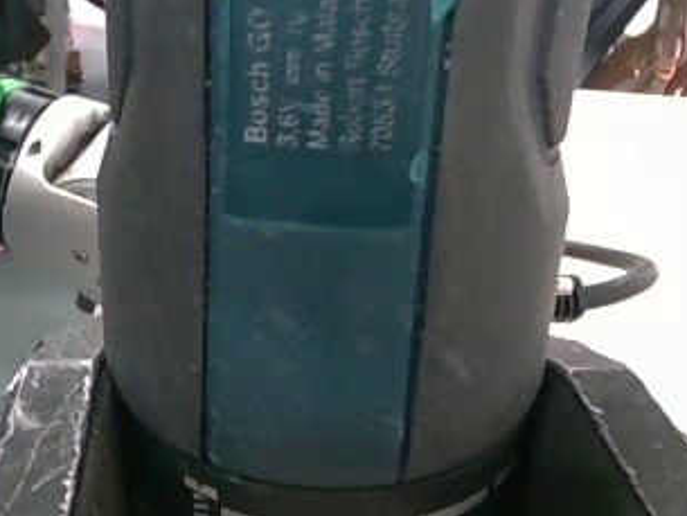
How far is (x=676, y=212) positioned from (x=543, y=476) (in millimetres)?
432

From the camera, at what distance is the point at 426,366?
65 millimetres

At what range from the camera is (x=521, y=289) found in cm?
6.7

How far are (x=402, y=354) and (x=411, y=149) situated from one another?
0.049ft

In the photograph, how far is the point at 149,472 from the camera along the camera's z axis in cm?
7.3

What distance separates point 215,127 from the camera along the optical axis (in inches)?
2.37

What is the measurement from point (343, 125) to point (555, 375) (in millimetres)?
31

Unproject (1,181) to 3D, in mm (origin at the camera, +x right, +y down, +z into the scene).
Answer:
(-105, -23, 262)

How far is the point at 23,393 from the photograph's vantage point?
0.068 meters

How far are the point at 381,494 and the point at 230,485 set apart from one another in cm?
1.2

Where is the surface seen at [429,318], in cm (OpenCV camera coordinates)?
(0.6, 0.4, 6.4)

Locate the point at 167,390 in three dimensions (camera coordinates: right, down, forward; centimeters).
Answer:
(-1.4, 1.0, 6.8)

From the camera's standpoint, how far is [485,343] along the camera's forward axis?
0.219ft

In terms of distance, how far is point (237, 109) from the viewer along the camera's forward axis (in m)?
0.060

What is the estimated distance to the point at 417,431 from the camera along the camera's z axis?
0.221ft

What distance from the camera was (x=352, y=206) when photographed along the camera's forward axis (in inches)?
2.40

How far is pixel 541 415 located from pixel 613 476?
12 millimetres
